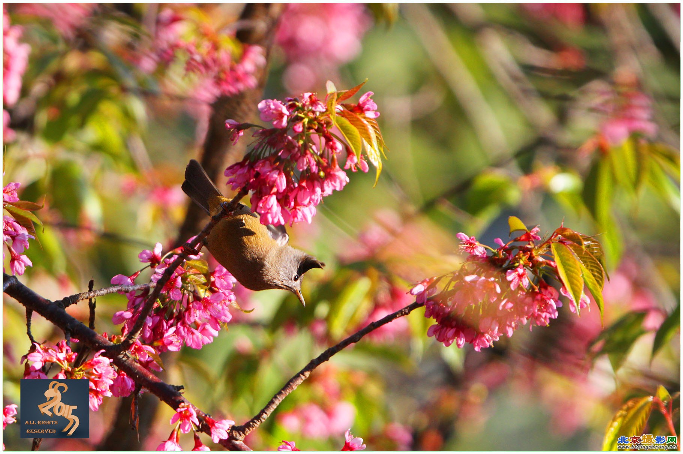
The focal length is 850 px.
(1) Looking at the bird at 248,241, how wide is it? [centimetres]
Solution: 5.0 centimetres
(2) Depth of the cherry blossom cluster at 496,291 from the viewer? [centimetres]
Solution: 61.3 centimetres
(3) What is the length of the cherry blossom cluster at 496,291 at its widest or tallest, whichever is longer? [centimetres]
Solution: 12.8 centimetres
(4) So which is further, the bird at 248,241 or the thick brown branch at 307,370?
Solution: the bird
